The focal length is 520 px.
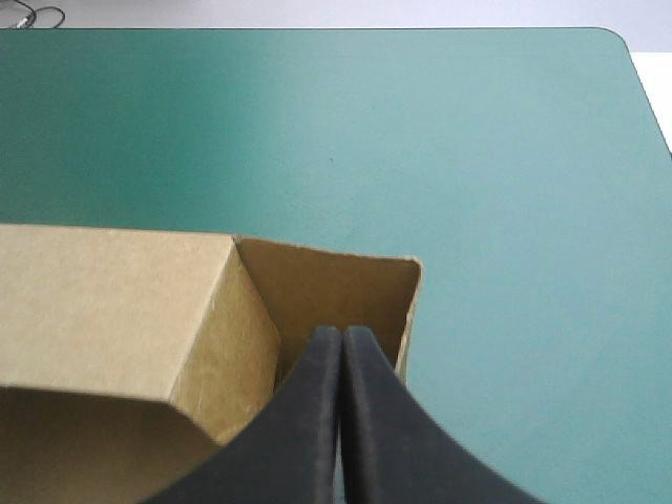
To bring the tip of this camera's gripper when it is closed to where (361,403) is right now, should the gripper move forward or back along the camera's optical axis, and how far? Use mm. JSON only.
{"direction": "back", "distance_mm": 37}

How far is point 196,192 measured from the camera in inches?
20.51

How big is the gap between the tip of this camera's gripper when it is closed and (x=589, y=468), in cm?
34.7

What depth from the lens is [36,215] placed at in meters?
0.51

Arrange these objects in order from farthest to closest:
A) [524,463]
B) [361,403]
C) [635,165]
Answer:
[635,165] > [524,463] > [361,403]

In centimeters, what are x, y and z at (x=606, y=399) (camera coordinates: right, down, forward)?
(21.0, 13.3, 40.6)

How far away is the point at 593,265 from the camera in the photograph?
0.47 metres

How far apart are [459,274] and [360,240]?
94 mm

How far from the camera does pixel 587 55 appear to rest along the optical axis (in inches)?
24.34

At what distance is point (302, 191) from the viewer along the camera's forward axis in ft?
1.70

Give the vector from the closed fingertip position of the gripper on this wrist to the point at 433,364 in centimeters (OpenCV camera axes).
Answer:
(7.8, 7.9, 29.7)

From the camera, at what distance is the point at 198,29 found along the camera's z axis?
0.67 meters

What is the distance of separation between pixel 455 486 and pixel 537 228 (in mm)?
464

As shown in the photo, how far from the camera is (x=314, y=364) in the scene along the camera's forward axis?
98 millimetres

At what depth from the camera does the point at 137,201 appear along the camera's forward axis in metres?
0.52

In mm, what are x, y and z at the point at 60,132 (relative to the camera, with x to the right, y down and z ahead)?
(-299, -103, 569)

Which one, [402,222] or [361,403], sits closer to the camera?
[361,403]

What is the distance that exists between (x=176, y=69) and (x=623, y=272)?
52.3 centimetres

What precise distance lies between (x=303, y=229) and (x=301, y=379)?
1.318 ft

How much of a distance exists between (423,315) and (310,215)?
0.473 feet

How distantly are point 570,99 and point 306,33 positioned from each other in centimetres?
32.3

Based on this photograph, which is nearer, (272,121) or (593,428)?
(593,428)

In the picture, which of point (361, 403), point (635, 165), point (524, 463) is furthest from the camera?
point (635, 165)

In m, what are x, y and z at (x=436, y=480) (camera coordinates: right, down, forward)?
(0.012, 0.031, 0.064)

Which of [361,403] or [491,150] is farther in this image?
[491,150]

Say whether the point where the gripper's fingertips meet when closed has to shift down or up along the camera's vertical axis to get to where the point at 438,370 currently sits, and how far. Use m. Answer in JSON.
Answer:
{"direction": "down", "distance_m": 0.082}

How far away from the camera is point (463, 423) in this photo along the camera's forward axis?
0.40 metres
